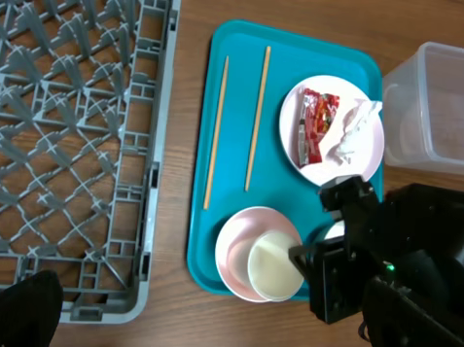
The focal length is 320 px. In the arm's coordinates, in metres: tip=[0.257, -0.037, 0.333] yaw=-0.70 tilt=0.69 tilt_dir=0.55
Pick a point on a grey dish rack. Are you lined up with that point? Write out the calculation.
Grey dish rack: pixel (32, 156)
Going straight down, the gripper lands at: (153, 251)
Gap right in the image ≈ -0.147 m
Gap up in the image ≈ 0.110 m
Image right, in the arm's axes = (cos(yaw), sin(yaw)) = (cos(-0.70), sin(-0.70)) = (0.765, -0.644)
Image up, in the arm's axes = (-sin(yaw), cos(yaw)) = (0.644, 0.765)
Move = gap right × image right + gap up × image up = -0.147 × (0.765, -0.644) + 0.110 × (0.644, 0.765) = (-0.042, 0.179) m
New position = tip + move = (0.257, -0.037) + (-0.042, 0.179) = (0.215, 0.142) m
Length of the move = √((-0.042)² + 0.179²) = 0.184 m
Lined up (within 0.02 m)? 0.184 ≥ 0.02, so no
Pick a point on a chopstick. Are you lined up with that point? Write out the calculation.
Chopstick: pixel (223, 88)
Going straight down, the gripper lands at: (153, 251)
Gap right in the image ≈ 0.099 m
Gap up in the image ≈ 0.235 m
Image right, in the arm's axes = (cos(yaw), sin(yaw)) = (cos(-0.70), sin(-0.70)) = (0.765, -0.644)
Image up, in the arm's axes = (-sin(yaw), cos(yaw)) = (0.644, 0.765)
Move = gap right × image right + gap up × image up = 0.099 × (0.765, -0.644) + 0.235 × (0.644, 0.765) = (0.227, 0.116) m
New position = tip + move = (0.257, -0.037) + (0.227, 0.116) = (0.484, 0.079) m
Length of the move = √(0.227² + 0.116²) = 0.255 m
Lined up (within 0.02 m)? 0.255 ≥ 0.02, so no
